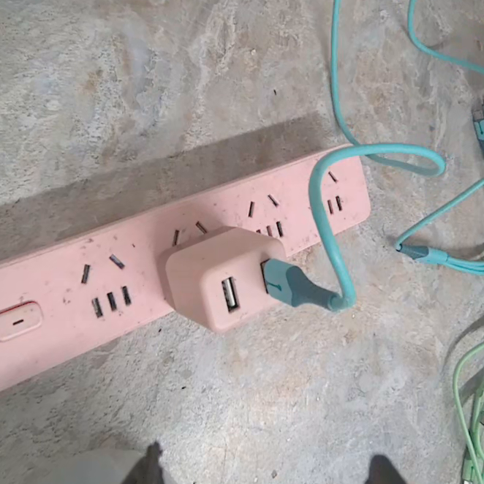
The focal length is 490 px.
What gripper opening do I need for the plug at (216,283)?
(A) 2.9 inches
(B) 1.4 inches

B

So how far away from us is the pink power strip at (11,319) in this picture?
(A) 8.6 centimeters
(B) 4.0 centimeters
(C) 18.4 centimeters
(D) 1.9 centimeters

C

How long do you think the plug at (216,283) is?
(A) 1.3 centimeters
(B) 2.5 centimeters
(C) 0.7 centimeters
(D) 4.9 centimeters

D

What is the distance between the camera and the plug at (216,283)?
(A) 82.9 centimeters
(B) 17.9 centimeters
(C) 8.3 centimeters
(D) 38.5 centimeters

B

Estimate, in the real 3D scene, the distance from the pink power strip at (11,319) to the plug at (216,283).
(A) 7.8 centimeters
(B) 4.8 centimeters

A

